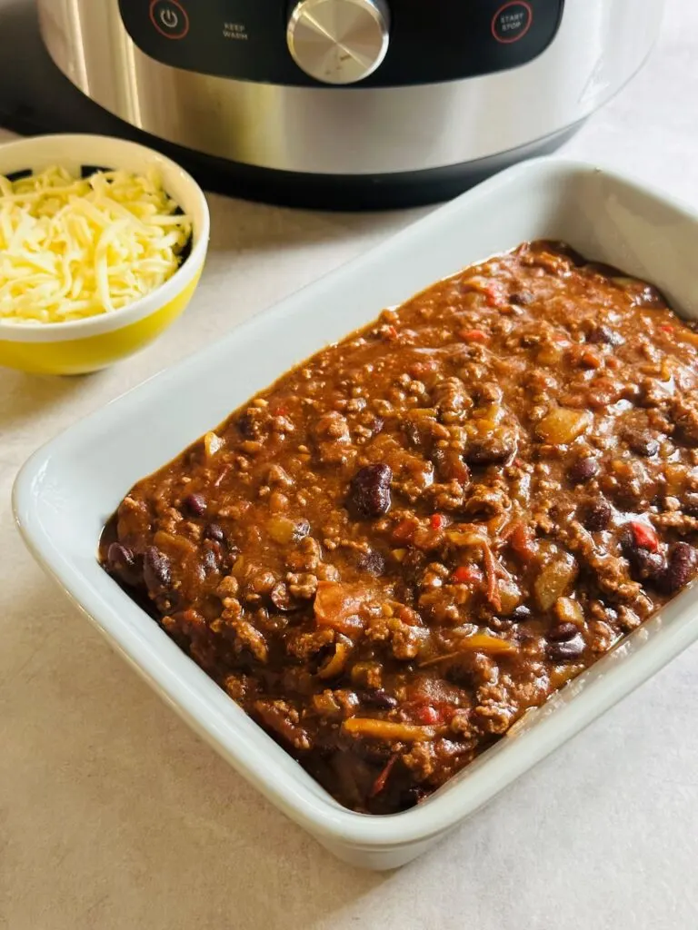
Q: Along the viewing direction, how far away is the kidney bean near (372, 490)? Use a full sentence.
A: The camera's distance to the kidney bean near (372, 490) comes out to 42.1 centimetres.
Q: What depth would a depth sensor at the camera report for the point at (300, 598)? Use a full sentence.
A: The depth of the point at (300, 598) is 40.5 centimetres.
Q: How far does the point at (206, 414) lie from the point of view of this shot? Use a full sentence.
A: The range from the camera to the point at (206, 414) is 44.5 centimetres.
Q: Work out how far the kidney bean near (372, 490) is from the point at (300, 598). Use a full sentence.
A: The point at (300, 598) lies at a distance from the kidney bean near (372, 490) of about 3.7 centimetres.
